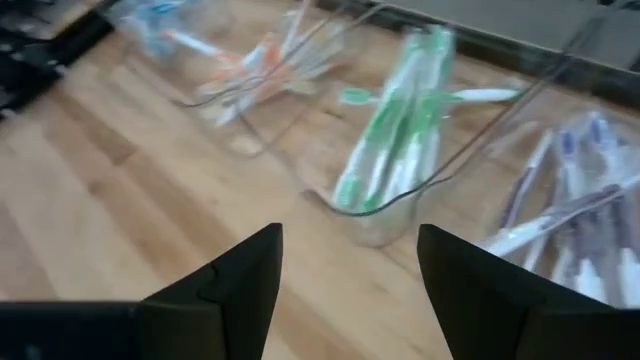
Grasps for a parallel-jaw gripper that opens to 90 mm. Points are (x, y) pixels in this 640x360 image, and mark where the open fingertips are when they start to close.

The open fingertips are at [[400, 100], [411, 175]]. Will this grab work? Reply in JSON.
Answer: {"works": false, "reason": "too_narrow"}

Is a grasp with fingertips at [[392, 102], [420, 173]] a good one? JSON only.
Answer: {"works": false, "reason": "too_narrow"}

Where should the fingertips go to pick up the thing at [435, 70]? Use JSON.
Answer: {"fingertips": [[364, 124], [451, 148]]}

